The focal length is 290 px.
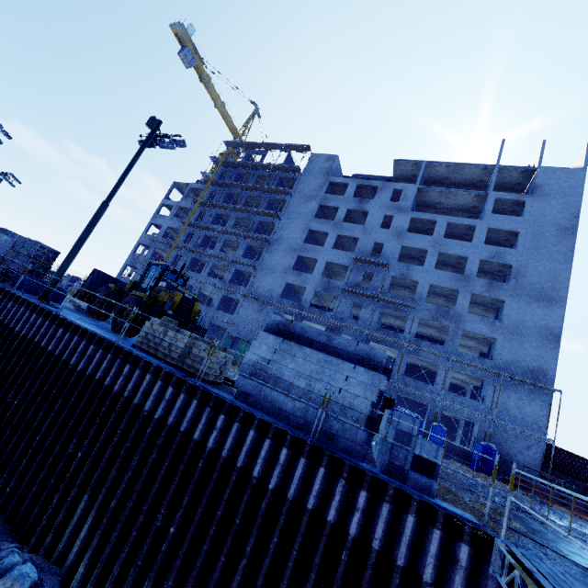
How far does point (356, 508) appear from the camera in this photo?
6.40 m

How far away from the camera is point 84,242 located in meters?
14.6

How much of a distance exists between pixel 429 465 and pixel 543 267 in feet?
102

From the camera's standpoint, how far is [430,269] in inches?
1264

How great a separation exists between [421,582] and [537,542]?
3.06 m

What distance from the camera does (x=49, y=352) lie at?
36.6ft

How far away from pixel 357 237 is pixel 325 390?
1205 inches

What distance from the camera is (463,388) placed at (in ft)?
122

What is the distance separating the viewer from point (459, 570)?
5.55m

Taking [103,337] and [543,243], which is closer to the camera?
[103,337]

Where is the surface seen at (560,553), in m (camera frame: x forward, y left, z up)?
(6.31, -5.73, -5.57)

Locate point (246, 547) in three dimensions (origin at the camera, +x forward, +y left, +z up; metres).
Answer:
(6.75, 1.09, -5.81)

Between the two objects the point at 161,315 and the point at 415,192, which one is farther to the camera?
the point at 415,192

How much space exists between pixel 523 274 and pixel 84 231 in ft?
119

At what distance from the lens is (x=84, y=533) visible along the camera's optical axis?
316 inches

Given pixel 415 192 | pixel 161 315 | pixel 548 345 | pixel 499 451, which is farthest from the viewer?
pixel 415 192

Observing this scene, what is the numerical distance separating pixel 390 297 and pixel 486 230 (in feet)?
41.4

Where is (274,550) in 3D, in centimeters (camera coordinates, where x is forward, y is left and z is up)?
(657, 44, -574)

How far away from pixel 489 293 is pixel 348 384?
28009 mm

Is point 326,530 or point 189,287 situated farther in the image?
point 189,287

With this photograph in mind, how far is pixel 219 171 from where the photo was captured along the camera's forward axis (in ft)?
161

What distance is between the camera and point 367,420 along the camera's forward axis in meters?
8.05

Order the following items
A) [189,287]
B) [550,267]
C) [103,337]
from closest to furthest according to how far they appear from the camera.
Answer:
[103,337]
[550,267]
[189,287]
